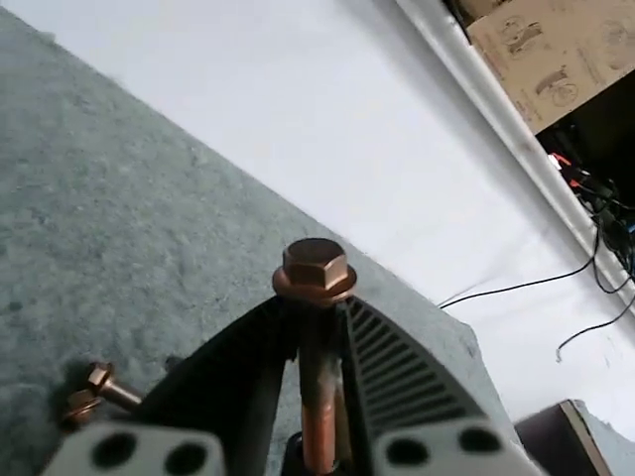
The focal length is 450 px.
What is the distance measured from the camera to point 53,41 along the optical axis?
0.38m

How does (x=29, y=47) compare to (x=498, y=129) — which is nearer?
(x=29, y=47)

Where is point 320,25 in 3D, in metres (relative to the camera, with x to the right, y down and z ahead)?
(0.003, -0.195, 0.413)

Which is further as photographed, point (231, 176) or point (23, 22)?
point (231, 176)

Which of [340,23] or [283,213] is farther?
[283,213]

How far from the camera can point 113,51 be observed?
0.40m

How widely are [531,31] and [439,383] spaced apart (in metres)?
0.46

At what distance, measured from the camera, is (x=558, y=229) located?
0.66 metres

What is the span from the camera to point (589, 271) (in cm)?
72.9

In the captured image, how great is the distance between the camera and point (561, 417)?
1.02 m

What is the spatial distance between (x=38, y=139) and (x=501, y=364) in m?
0.88

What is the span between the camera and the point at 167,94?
43.5 centimetres

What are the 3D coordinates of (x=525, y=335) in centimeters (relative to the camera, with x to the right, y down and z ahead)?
(39.0, 18.5, 84.3)

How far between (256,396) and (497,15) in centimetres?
45.7

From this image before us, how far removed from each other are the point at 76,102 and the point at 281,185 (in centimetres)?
23.2

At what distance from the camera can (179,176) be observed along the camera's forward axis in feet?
1.33

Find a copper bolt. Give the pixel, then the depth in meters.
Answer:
(315, 271), 0.109 meters

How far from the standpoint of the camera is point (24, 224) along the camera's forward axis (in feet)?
0.86
